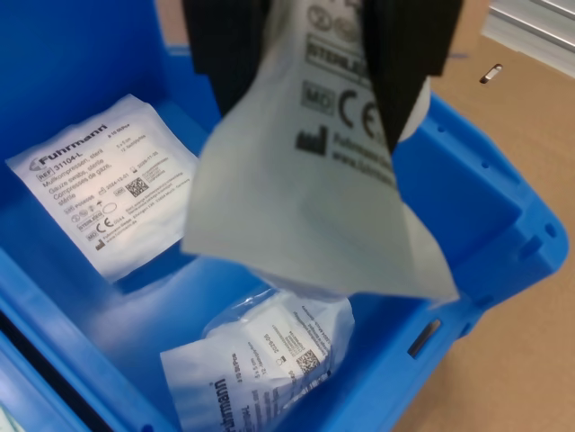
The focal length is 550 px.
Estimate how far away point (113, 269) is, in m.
0.253
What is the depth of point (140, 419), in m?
0.141
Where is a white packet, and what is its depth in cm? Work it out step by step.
Pixel: (112, 177)
Opposite edges: (61, 227), (172, 133)
Apparent span = √((172 − 61)² + (227 − 133)²) = 145 px
Actual span ≈ 7.0 cm
Distance from the camera = focal length × actual span ÷ apparent span = 550 × 7.0 ÷ 145 = 26.6 cm
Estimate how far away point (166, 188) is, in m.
0.267
